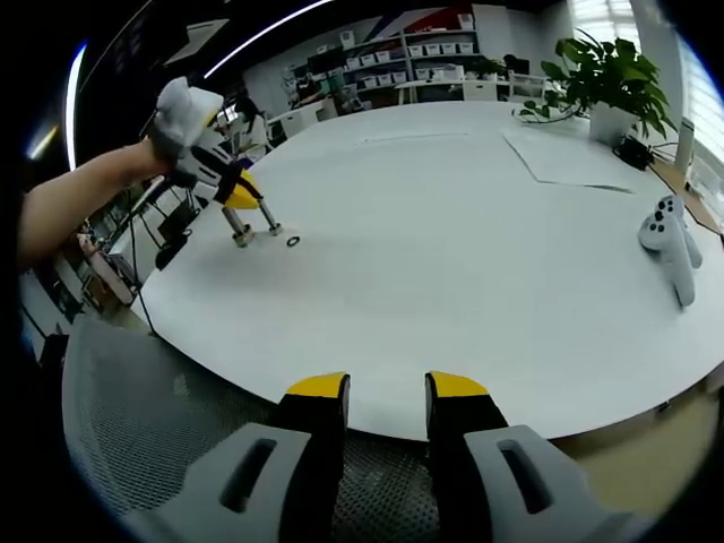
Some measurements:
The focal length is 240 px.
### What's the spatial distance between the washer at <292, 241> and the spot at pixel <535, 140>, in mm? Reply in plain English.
The real-world distance between the washer at <292, 241> and the spot at pixel <535, 140> is approximately 544 mm.

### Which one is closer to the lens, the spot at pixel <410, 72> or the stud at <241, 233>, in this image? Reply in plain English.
When the spot at pixel <410, 72> and the stud at <241, 233> are compared by distance to the camera, the closer is the stud at <241, 233>.

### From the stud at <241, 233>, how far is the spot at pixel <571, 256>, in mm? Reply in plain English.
Straight-line distance, the stud at <241, 233> to the spot at pixel <571, 256>: 438 mm.

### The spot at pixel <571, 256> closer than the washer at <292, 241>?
yes

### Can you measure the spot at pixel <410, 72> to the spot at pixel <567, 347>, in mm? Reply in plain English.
The distance of the spot at pixel <410, 72> from the spot at pixel <567, 347> is about 5942 mm.

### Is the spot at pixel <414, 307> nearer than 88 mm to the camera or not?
no

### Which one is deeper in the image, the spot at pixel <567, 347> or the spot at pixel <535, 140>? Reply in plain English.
Between the spot at pixel <535, 140> and the spot at pixel <567, 347>, the one lying at greater depth is the spot at pixel <535, 140>.

